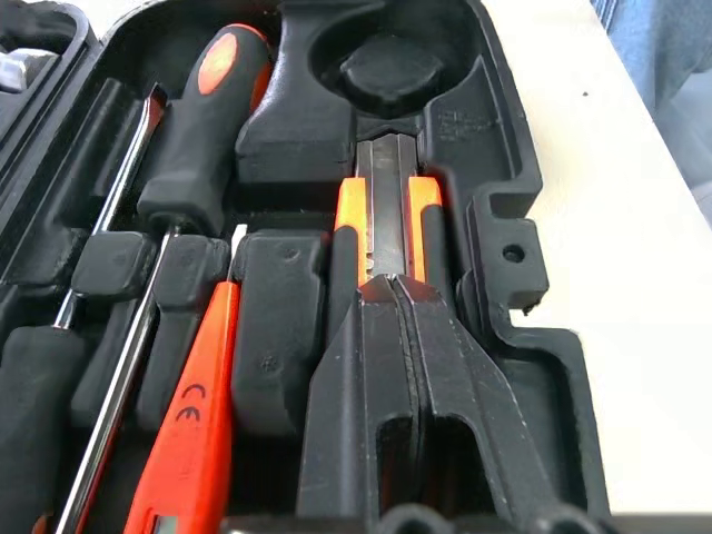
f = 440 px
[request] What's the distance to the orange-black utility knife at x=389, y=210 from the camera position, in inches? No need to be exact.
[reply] 5 inches.
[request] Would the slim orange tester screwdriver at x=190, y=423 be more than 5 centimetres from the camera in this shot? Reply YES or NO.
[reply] YES.
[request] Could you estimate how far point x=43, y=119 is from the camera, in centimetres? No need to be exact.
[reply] 14 centimetres.
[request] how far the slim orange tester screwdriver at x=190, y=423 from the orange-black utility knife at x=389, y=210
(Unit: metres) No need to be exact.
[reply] 0.07 metres.
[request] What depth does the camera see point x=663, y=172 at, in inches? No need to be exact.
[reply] 6 inches.
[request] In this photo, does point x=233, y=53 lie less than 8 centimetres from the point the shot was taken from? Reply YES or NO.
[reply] NO.
